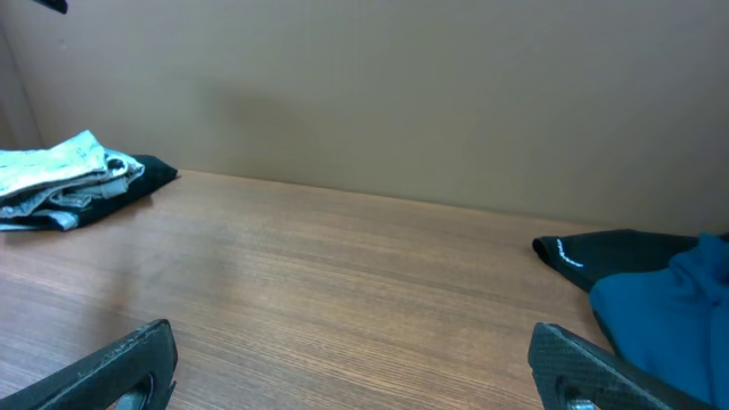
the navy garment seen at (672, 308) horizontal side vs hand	right
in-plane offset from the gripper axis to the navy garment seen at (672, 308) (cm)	30.5 to the right and 17.1 down
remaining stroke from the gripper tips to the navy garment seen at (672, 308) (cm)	21.5
